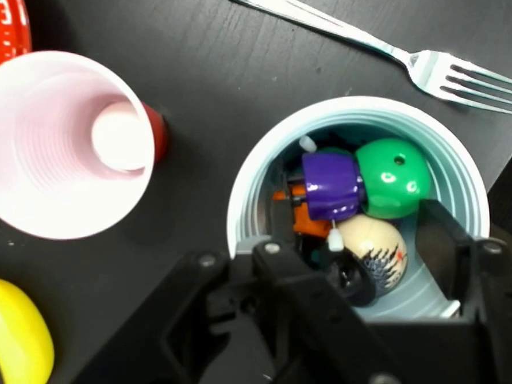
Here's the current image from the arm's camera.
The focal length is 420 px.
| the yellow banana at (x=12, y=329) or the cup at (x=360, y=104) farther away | The yellow banana. |
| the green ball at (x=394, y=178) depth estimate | 16 cm. |
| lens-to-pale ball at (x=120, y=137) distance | 26 cm. |
